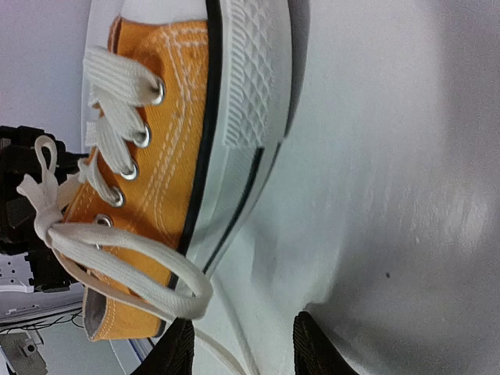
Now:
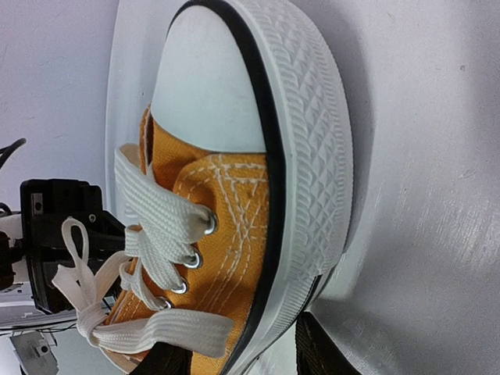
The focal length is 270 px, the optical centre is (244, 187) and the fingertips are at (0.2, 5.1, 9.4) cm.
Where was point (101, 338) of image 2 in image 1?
[56, 238]
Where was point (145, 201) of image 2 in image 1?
[104, 72]
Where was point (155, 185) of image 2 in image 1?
[115, 55]
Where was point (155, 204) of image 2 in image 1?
[113, 71]
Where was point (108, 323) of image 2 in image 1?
[64, 220]
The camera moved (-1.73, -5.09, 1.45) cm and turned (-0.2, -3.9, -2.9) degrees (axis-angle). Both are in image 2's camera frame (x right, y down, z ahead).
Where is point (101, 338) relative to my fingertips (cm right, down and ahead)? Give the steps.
Same point in image 1: (56, 238)
Lens distortion: too large to triangulate
Depth by eye ≈ 9.3 cm
Right of the camera ≈ -6.2 cm
Down from the camera ≈ 6.5 cm
From the fingertips = (right, down, depth) - fingertips = (-6.2, 6.5, 9.3) - (0.2, 5.1, 9.4) = (-6.4, 1.4, -0.1) cm
Would closing now pinch that exact spot? no
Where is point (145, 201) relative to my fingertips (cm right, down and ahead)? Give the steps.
Same point in image 1: (104, 72)
Lens distortion: too large to triangulate
Depth by eye ≈ 7.6 cm
Right of the camera = (x - centre x) × depth / focal length = (145 - 244) × 7.6 / 270 = -2.8 cm
Down from the camera = (y - centre y) × depth / focal length = (201 - 187) × 7.6 / 270 = 0.4 cm
From the fingertips = (right, down, depth) - fingertips = (-2.8, 0.4, 7.6) - (0.2, 5.1, 9.4) = (-3.0, -4.7, -1.8) cm
Would closing now pinch that exact spot? no
